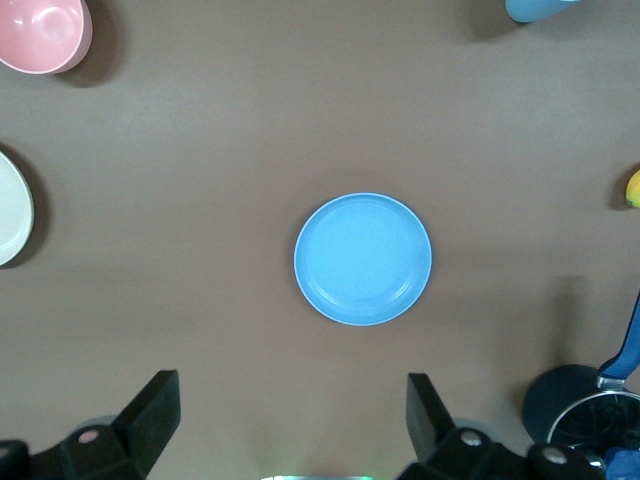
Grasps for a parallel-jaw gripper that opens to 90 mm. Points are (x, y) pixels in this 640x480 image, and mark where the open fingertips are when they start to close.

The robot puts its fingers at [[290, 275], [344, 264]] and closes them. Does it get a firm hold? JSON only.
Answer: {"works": true}

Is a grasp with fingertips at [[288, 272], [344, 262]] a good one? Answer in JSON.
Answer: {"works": true}

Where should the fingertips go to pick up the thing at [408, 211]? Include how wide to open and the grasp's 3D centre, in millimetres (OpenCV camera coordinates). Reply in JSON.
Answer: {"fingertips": [[296, 290], [345, 267]], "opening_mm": 82, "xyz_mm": [-3, 57, 590]}

